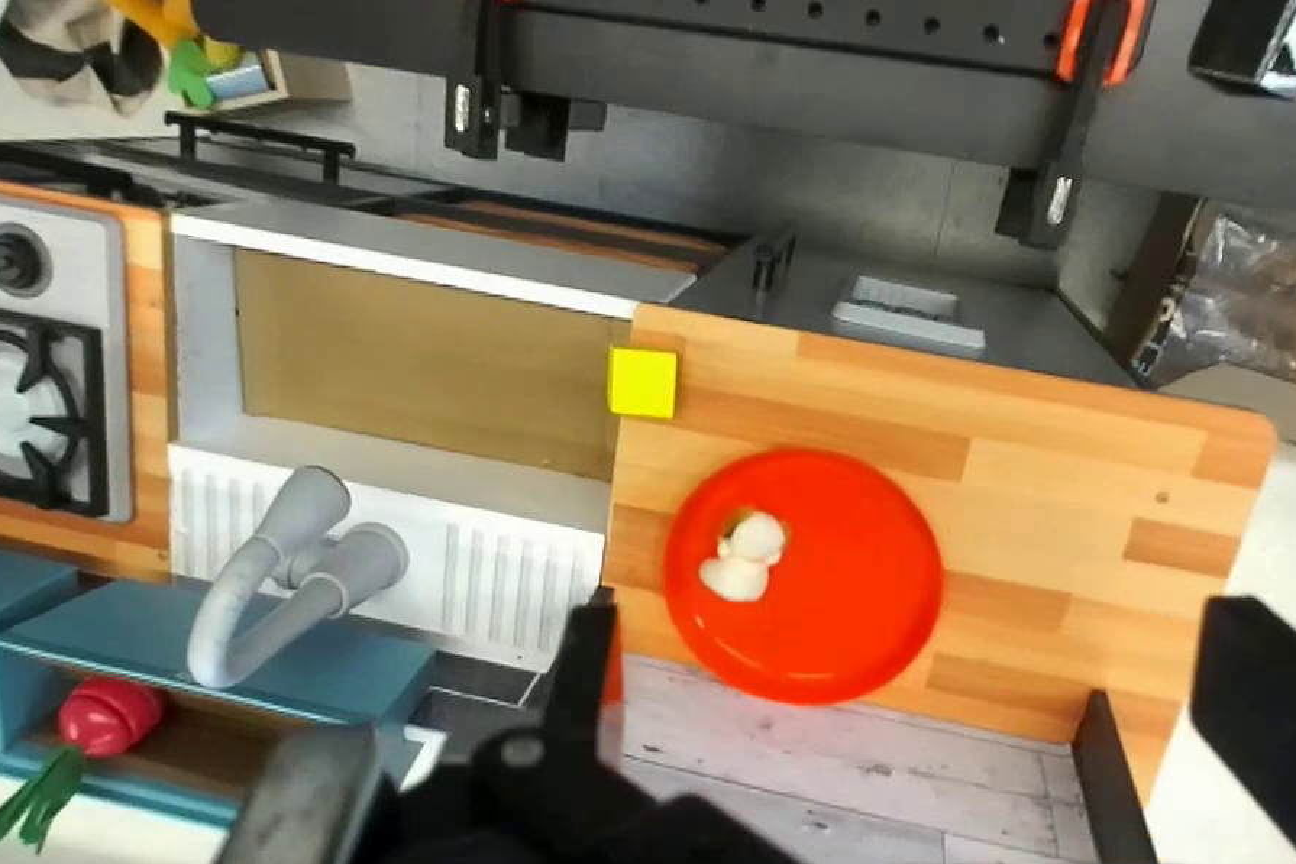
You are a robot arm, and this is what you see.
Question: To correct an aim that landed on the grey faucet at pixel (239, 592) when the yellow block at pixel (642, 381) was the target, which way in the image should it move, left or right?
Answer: right

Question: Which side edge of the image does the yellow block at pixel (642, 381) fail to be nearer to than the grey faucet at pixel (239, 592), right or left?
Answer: left

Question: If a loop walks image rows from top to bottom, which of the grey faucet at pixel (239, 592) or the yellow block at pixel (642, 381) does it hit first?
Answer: the yellow block

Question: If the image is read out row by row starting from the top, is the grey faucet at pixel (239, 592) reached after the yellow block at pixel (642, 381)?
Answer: yes

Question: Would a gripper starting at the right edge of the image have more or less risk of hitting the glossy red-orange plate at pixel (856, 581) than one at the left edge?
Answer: more

